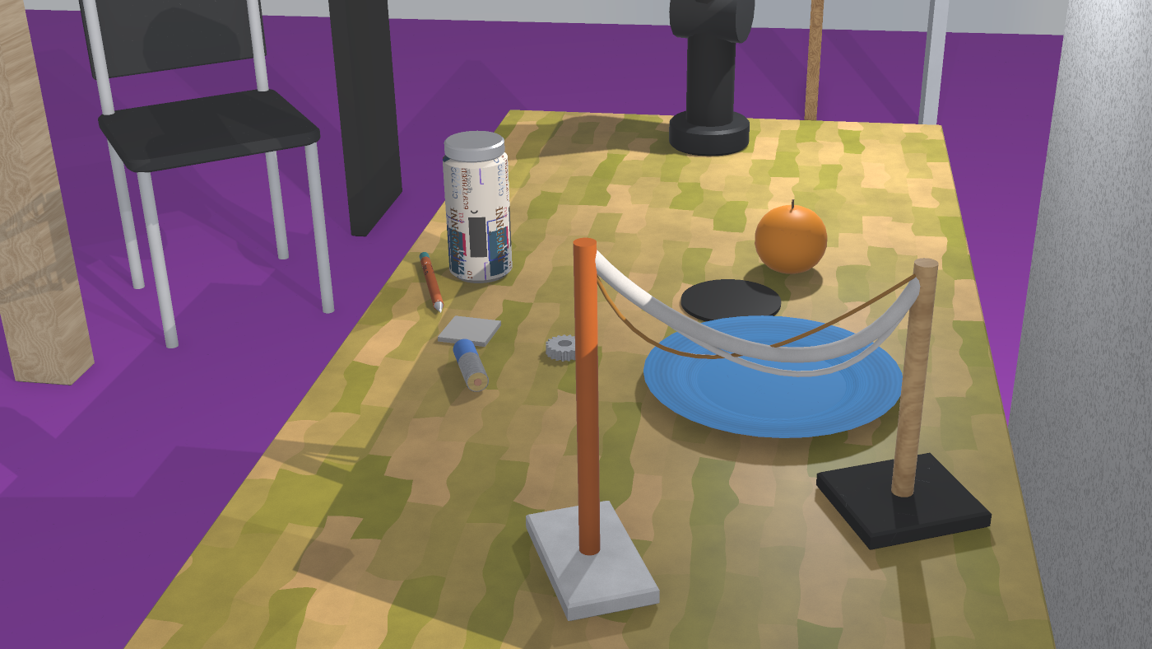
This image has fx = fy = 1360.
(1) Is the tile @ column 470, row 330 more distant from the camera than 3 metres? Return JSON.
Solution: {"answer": false}
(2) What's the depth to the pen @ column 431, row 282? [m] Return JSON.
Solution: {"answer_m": 1.45}
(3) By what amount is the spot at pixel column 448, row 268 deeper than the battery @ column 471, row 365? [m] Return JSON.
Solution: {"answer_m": 0.25}
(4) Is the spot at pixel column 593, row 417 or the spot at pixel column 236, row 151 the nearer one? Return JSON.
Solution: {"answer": "spot at pixel column 593, row 417"}
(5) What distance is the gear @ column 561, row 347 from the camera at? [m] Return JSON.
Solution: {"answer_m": 1.31}
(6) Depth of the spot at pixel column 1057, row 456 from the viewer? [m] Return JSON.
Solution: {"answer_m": 1.72}
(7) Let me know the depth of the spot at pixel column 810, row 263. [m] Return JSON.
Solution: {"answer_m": 1.45}
